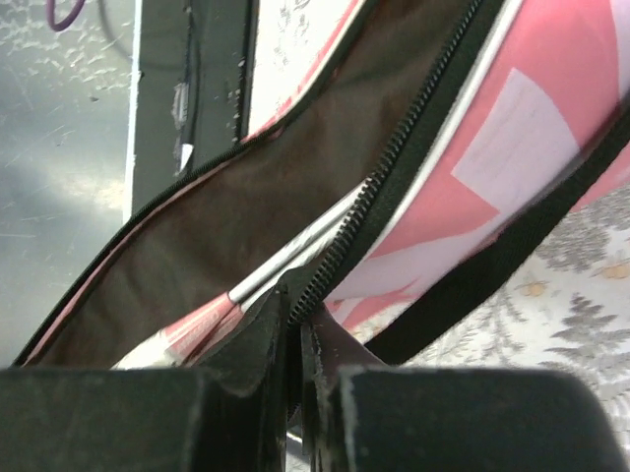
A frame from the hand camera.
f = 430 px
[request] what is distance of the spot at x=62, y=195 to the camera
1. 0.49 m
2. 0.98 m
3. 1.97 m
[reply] 1
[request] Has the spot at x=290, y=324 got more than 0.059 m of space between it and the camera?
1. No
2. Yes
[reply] 2
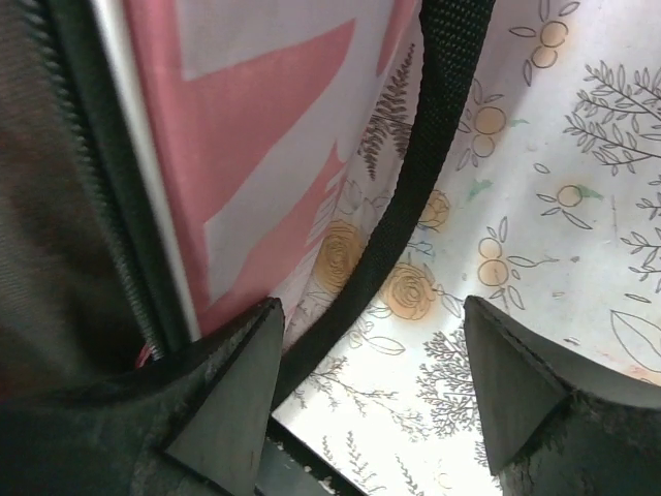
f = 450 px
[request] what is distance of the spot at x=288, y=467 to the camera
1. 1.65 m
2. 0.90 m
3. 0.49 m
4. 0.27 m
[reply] 4
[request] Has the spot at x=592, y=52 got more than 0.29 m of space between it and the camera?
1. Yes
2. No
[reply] 2
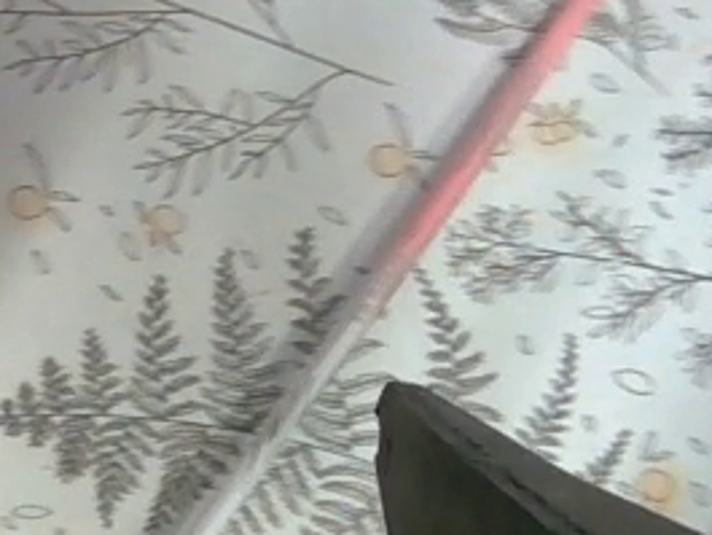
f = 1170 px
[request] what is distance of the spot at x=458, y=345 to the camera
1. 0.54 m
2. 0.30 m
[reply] 2
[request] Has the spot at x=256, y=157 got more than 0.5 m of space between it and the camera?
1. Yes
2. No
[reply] 2
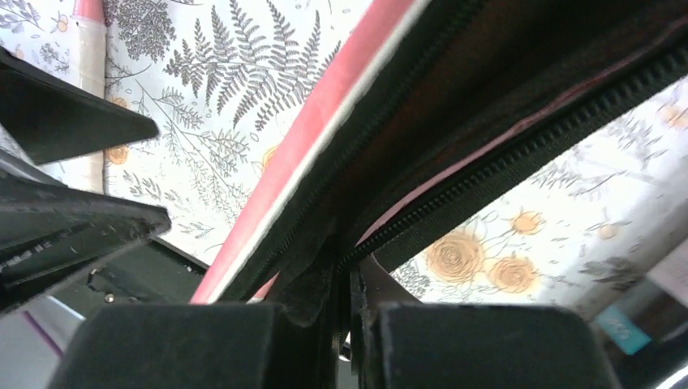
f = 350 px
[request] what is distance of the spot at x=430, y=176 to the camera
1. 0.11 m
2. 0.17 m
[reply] 1
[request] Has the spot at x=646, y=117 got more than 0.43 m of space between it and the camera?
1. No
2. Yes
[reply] 1
